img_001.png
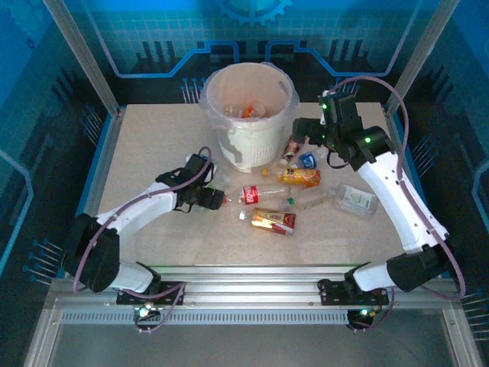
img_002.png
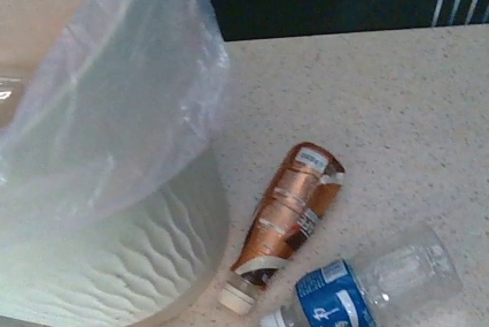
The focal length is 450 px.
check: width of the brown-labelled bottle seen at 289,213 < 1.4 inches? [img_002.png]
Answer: no
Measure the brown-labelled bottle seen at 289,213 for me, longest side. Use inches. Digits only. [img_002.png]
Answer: 6.4
